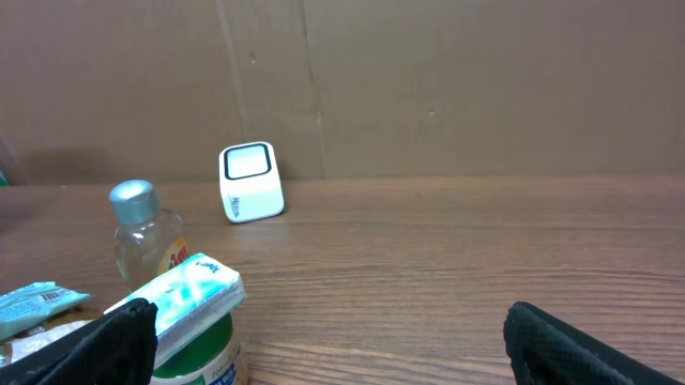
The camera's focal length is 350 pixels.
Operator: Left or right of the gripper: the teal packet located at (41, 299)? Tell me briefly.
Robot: Going by the photo, left.
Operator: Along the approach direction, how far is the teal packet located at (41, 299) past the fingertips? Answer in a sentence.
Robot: It's 19.9 cm.
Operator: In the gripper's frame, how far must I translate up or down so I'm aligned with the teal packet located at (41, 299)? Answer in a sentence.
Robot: You'd move 17.6 cm down.
